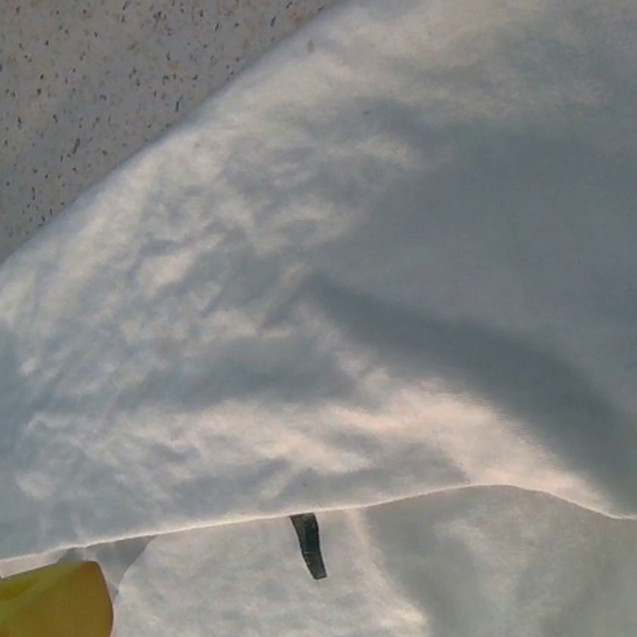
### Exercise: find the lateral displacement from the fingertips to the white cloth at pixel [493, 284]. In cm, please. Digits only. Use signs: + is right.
3

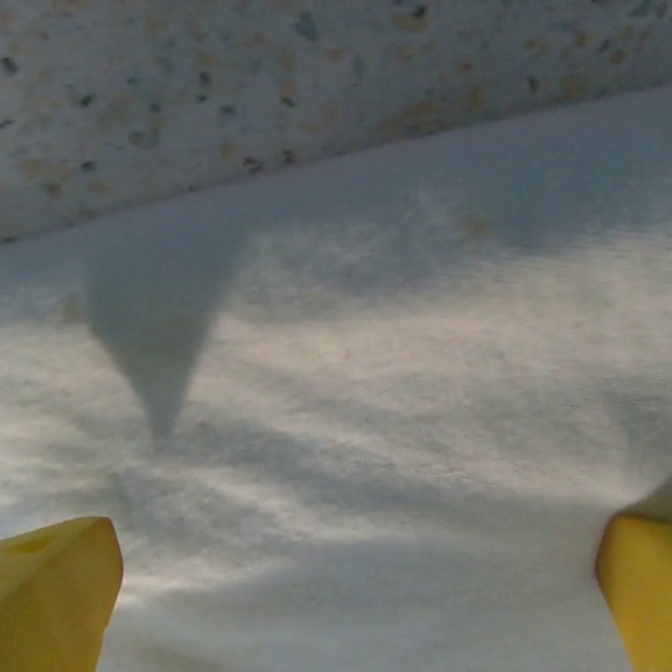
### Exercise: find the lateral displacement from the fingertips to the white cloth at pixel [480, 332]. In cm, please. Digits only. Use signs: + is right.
2

